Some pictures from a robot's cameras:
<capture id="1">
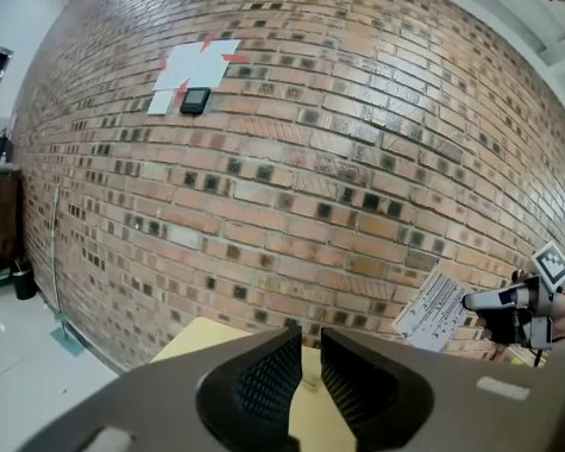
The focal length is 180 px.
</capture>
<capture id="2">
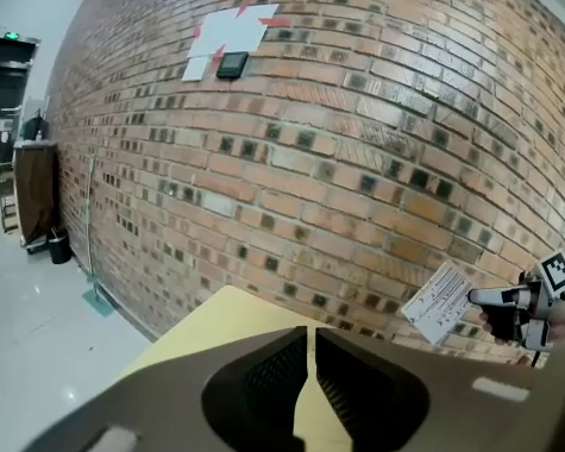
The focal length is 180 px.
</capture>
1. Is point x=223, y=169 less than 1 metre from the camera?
Yes.
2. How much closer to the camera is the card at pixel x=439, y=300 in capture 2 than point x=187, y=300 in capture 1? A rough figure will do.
0.33 metres.
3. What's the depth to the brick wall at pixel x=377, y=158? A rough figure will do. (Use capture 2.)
0.39 metres.
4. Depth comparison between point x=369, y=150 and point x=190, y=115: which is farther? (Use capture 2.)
Point x=190, y=115.
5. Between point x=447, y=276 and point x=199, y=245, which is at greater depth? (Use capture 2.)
Point x=199, y=245.
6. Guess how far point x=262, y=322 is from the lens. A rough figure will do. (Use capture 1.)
0.53 metres.
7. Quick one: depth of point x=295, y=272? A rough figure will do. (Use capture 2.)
0.52 metres.
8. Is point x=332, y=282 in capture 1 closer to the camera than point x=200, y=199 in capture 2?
Yes.
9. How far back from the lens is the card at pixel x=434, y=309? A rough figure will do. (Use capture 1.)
0.21 metres.
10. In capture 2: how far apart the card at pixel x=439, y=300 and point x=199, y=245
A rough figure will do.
0.70 metres.
